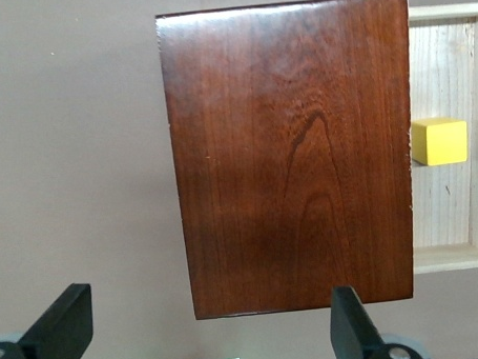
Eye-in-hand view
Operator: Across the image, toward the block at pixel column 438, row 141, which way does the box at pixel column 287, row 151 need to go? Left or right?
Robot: Right
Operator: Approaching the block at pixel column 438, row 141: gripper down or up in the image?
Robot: Up
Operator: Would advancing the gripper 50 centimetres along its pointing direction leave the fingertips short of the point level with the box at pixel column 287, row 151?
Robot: No
